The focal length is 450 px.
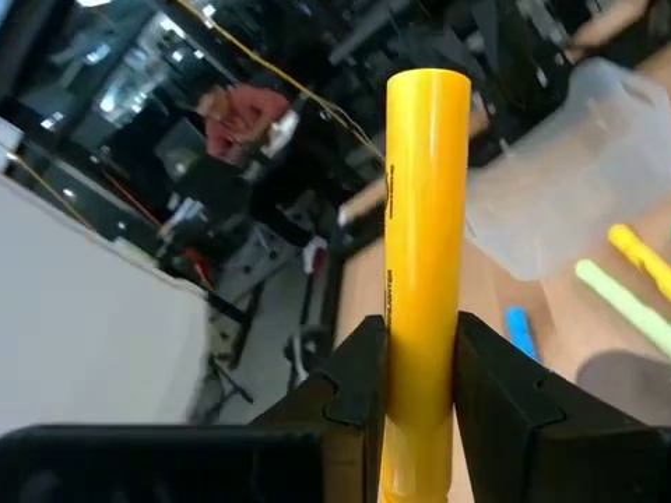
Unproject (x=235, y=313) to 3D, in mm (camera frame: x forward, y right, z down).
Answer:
(3117, -663, 418)

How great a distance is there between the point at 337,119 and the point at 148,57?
1.71m

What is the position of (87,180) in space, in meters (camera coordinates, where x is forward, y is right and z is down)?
(3.393, -1.754, -0.502)

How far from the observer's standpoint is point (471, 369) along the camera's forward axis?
0.268 feet

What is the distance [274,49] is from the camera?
9.160 feet

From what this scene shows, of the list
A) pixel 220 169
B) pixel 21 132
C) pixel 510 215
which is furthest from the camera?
pixel 21 132

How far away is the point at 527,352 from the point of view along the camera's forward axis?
0.36 m

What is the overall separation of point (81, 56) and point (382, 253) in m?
3.32

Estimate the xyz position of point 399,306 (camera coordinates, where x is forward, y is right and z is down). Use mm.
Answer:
(92, 13, 11)

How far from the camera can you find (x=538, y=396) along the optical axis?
6.4 centimetres

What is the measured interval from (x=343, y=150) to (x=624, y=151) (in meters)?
1.93

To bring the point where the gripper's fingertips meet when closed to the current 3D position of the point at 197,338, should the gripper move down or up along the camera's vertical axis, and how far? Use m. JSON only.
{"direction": "down", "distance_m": 0.026}

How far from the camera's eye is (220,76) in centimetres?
313.8

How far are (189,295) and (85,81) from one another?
3.55 metres

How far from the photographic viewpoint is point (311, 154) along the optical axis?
7.032 ft

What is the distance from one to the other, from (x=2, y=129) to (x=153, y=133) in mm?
905

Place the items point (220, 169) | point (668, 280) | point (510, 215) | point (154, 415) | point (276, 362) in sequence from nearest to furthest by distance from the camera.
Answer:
point (154, 415) < point (668, 280) < point (510, 215) < point (220, 169) < point (276, 362)

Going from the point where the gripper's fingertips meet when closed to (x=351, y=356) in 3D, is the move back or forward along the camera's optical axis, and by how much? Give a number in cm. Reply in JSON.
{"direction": "back", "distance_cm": 2.9}

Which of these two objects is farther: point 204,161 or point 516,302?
point 204,161

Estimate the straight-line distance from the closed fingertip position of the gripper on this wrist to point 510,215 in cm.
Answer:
30.1

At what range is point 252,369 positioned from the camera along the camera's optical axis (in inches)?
102.81

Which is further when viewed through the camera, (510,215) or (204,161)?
(204,161)

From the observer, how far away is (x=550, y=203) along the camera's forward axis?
357 millimetres

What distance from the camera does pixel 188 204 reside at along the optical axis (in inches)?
94.70

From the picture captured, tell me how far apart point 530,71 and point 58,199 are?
12.166 feet

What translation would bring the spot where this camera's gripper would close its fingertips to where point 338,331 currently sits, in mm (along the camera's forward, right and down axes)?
(518, -15, 91)

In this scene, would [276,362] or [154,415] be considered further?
[276,362]
